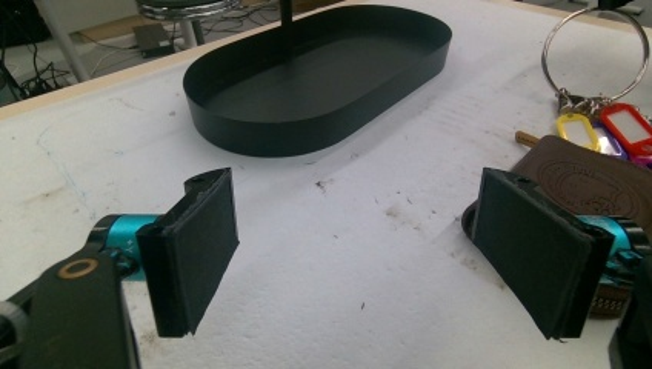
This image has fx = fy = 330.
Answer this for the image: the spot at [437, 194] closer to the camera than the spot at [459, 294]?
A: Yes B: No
B: No
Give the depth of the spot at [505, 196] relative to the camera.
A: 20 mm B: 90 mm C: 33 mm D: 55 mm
B: 90 mm
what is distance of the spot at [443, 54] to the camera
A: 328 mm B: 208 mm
A: 328 mm
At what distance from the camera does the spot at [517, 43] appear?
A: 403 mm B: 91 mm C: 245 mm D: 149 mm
A: 403 mm
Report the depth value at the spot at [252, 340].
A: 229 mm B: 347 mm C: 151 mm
C: 151 mm
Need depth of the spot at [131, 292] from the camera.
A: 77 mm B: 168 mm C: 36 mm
B: 168 mm
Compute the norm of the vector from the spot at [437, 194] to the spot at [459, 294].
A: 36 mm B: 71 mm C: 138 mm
B: 71 mm
